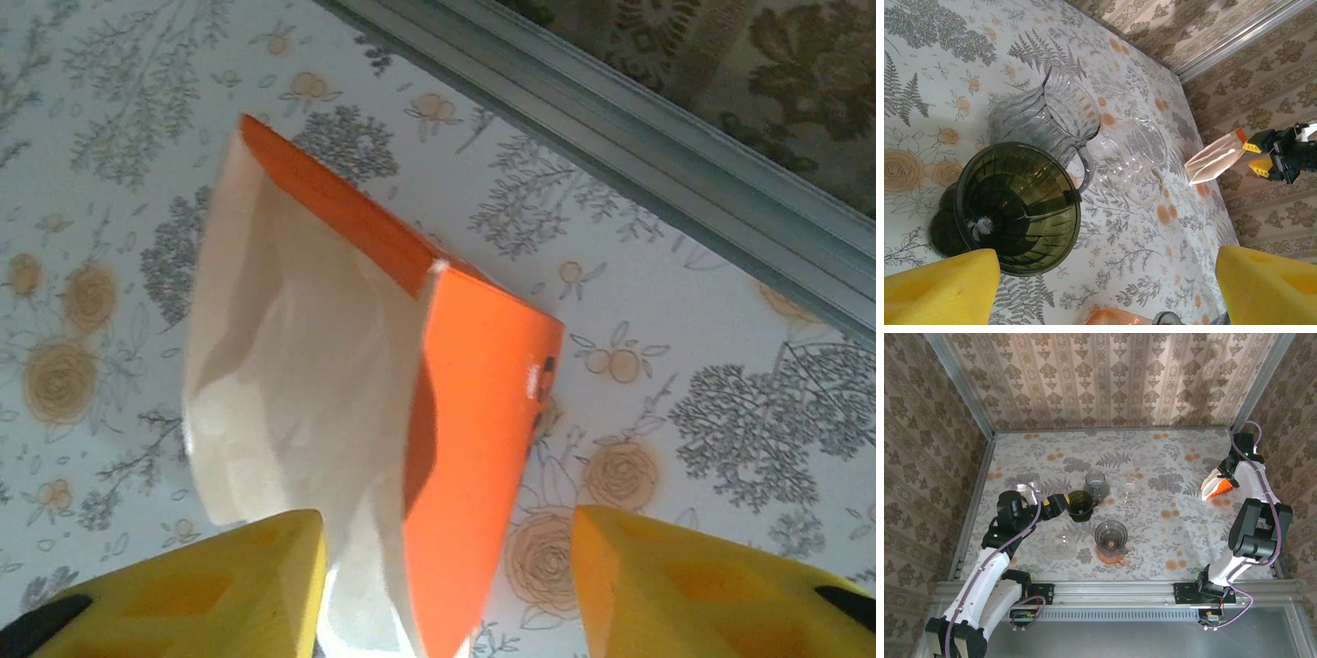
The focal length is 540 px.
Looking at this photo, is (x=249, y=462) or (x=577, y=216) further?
(x=577, y=216)

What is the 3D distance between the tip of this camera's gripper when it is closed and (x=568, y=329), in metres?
0.14

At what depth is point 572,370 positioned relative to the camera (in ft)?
0.69

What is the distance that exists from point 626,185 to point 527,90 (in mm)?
59

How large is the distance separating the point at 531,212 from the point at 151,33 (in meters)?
0.21

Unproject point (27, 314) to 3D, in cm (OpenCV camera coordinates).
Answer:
(-20.0, -0.7, 25.5)

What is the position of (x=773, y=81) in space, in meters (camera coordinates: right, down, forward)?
(0.127, -0.094, 0.202)

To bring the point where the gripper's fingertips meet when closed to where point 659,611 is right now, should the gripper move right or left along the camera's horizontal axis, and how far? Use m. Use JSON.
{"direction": "right", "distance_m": 0.023}

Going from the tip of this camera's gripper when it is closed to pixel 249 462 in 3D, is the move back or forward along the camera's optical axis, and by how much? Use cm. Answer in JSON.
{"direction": "forward", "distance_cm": 2.5}

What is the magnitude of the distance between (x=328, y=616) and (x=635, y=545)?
0.08 m

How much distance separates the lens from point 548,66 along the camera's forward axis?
22.5cm

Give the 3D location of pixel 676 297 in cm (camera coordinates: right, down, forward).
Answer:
(9.2, -1.2, 20.8)

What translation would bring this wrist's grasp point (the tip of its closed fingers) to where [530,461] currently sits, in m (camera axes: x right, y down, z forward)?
(0.034, 0.017, 0.118)

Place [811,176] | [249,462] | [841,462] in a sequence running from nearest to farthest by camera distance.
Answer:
[249,462], [841,462], [811,176]

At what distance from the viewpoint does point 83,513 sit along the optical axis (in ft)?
0.79

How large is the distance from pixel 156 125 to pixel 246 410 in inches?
7.96

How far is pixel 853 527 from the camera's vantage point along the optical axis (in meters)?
0.19

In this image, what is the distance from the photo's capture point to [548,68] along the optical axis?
22.5 centimetres

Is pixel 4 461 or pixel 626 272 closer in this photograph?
pixel 626 272

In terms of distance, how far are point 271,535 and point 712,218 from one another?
0.652 feet

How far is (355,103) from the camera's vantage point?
0.24 m

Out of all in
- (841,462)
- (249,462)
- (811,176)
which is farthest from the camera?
(811,176)

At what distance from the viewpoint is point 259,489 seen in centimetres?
12.0

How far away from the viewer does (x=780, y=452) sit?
197mm

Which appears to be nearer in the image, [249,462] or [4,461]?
[249,462]

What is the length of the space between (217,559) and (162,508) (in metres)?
0.20

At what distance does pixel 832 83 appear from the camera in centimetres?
18.5
